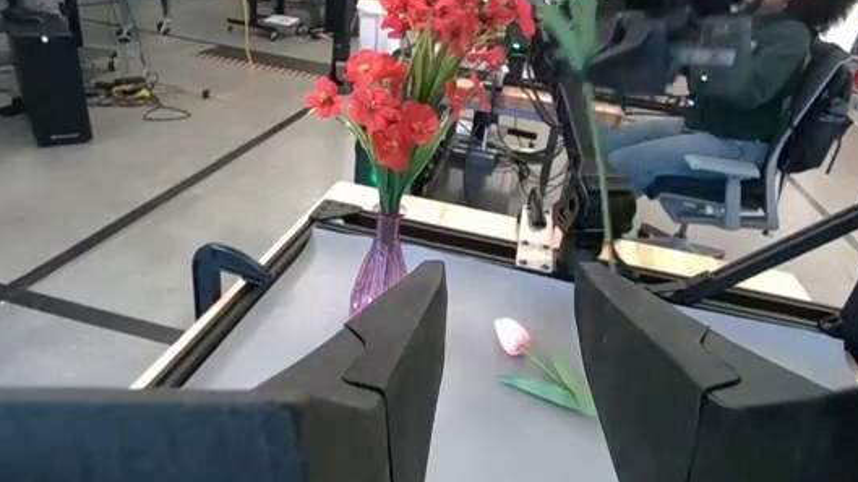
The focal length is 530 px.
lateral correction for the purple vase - Left.
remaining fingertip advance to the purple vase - 38.3 cm.
